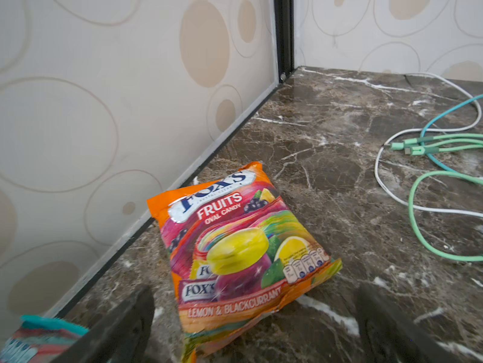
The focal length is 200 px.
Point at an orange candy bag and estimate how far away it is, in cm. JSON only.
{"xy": [235, 245], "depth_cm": 17.1}
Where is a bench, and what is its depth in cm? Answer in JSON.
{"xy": [327, 163], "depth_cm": 25.4}
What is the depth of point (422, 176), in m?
0.207
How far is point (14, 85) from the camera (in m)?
0.166
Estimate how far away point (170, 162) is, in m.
0.318
